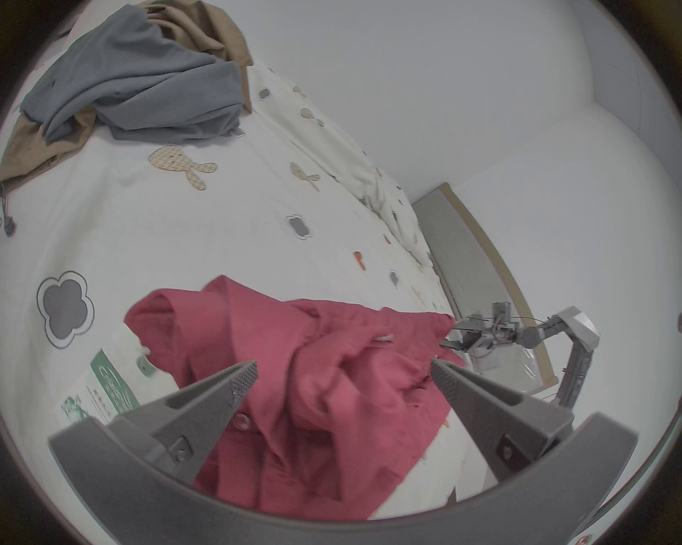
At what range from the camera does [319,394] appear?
0.108 meters

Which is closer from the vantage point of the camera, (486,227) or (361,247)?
(361,247)

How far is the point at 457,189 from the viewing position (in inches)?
51.23

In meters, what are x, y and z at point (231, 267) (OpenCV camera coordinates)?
(-0.101, -0.005, 0.155)

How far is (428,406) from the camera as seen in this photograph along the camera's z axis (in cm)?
23.8

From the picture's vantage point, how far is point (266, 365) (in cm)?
10.6

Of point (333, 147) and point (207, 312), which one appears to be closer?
point (207, 312)

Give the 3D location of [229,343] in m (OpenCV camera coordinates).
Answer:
(-0.068, 0.043, 0.098)

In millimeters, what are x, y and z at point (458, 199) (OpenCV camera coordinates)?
(893, -556, 1194)

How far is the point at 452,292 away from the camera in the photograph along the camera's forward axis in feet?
3.366

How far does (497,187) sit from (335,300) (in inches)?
64.63

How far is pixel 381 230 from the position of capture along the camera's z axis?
0.575 m

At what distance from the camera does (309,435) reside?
10.4 cm

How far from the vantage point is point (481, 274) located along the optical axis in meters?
0.927

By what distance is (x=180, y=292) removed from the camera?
92 mm

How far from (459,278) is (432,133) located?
91.7cm

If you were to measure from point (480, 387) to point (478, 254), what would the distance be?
123.0 centimetres

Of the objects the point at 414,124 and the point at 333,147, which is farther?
the point at 414,124

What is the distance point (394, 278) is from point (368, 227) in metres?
0.159

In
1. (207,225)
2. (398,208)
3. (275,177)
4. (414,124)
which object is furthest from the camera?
(414,124)

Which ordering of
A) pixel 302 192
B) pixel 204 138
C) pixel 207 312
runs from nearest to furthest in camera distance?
pixel 207 312 → pixel 204 138 → pixel 302 192

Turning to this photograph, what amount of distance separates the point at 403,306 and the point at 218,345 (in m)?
0.390

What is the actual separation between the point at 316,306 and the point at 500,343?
1.619 ft
